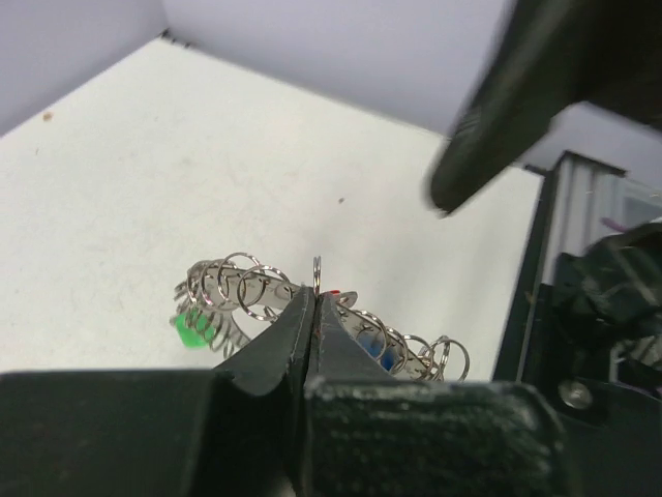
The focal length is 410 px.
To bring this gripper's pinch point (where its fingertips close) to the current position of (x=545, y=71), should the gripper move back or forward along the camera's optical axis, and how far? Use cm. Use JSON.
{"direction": "back", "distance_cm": 5.0}

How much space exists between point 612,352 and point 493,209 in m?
0.216

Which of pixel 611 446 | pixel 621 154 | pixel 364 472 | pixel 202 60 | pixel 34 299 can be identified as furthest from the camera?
pixel 202 60

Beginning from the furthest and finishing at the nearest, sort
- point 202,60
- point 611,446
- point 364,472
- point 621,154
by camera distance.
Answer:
point 202,60 → point 621,154 → point 611,446 → point 364,472

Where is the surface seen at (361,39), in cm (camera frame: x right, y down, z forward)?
(5.0, -32.7, 62.1)

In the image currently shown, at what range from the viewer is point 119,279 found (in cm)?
44.0

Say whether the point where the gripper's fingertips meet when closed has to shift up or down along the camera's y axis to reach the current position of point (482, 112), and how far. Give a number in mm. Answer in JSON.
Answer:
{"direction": "up", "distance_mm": 53}

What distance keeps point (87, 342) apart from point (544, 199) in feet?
1.927

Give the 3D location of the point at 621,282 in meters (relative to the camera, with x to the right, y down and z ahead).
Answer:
(0.245, 0.024, 0.337)

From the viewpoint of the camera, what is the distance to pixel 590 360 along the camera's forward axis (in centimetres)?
41.5

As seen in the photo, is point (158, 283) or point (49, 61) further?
point (49, 61)

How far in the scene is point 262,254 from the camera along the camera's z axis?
0.472m

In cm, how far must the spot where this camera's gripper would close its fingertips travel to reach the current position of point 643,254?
31.9

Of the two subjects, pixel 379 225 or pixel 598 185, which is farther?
pixel 598 185

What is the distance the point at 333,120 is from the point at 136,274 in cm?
36.3

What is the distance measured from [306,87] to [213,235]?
0.331 meters

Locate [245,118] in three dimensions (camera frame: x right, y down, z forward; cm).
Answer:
(-12.5, -20.2, 61.0)

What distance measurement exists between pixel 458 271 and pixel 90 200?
45.7 cm

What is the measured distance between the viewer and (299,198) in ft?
1.727

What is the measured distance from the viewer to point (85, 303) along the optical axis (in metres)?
0.420

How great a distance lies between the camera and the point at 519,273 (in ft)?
1.594

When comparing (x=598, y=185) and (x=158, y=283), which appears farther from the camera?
(x=598, y=185)

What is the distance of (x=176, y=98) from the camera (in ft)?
2.052

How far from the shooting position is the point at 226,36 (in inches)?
28.39

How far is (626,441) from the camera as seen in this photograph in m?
0.379

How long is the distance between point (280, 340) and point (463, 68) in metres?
0.608

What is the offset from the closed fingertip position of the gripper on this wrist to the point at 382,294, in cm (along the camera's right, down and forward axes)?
(6.4, 2.9, 30.4)
